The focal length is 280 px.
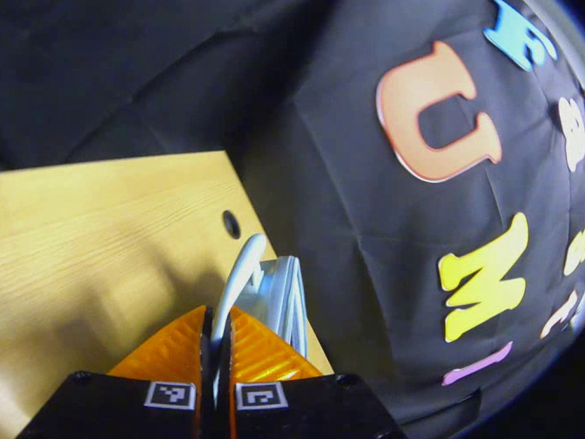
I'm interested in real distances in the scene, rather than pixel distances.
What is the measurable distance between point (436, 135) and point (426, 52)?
0.686 ft

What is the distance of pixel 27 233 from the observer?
12.1 centimetres

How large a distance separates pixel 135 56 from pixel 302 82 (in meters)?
0.347

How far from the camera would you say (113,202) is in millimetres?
215

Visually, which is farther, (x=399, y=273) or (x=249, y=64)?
(x=399, y=273)

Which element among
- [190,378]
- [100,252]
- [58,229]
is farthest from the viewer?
[100,252]

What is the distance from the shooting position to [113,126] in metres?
0.518

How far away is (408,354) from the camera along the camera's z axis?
642mm

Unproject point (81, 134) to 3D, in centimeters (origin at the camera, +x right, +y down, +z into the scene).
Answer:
(-48.9, -22.4, 48.8)

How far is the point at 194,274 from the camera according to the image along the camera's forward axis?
11.69 inches

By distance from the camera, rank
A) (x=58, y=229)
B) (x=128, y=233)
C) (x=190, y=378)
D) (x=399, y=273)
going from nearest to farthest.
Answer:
(x=190, y=378), (x=58, y=229), (x=128, y=233), (x=399, y=273)

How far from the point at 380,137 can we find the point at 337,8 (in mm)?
318

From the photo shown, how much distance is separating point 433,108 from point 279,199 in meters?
0.401

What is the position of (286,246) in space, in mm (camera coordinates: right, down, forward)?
(-11, 66, 592)

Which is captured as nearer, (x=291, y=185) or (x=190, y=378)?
(x=190, y=378)

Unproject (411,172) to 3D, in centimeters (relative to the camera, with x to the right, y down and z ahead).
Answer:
(24.8, -10.0, 52.9)

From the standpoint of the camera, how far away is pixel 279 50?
1.541 ft

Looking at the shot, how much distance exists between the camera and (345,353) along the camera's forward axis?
664mm

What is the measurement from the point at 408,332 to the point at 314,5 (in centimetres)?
87.1

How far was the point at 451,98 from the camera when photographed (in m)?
0.480

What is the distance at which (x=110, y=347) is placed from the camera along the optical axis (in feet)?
0.498

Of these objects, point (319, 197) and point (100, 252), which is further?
point (319, 197)

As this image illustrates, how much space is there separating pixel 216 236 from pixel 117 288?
0.208 m
